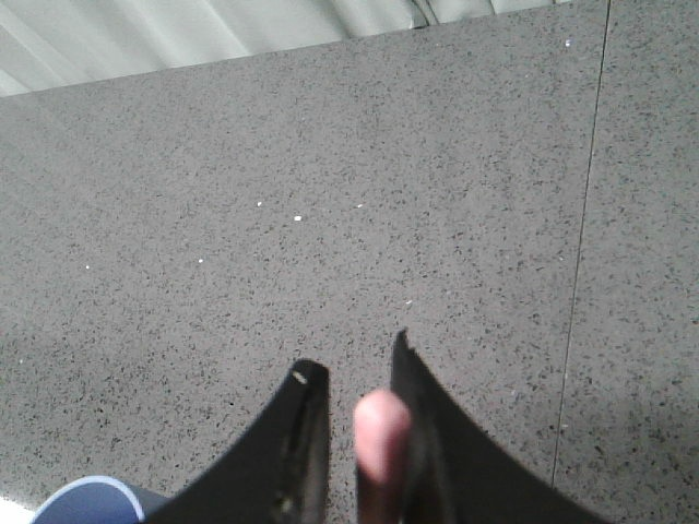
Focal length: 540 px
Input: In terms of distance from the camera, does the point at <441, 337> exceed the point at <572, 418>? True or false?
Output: True
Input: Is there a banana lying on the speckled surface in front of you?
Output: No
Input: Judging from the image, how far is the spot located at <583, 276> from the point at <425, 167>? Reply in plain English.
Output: Somewhere around 143 mm.
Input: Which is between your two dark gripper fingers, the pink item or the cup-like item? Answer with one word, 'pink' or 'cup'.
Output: pink
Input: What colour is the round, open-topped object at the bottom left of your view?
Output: Blue
